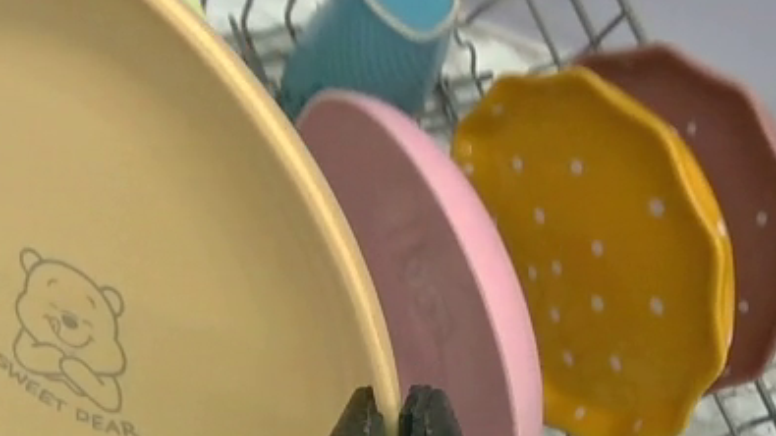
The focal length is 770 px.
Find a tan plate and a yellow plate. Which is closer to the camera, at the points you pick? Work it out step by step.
Tan plate: pixel (95, 313), depth ≈ 16.5 cm
Yellow plate: pixel (598, 195), depth ≈ 37.0 cm
Depths: 16.5 < 37.0
Closer to the camera: tan plate
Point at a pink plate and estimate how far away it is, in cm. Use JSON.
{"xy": [444, 277], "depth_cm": 27.2}
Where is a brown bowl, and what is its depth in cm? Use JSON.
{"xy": [729, 130], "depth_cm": 35.6}
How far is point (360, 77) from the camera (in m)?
0.397
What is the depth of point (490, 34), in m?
0.549
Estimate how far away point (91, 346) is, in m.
0.169
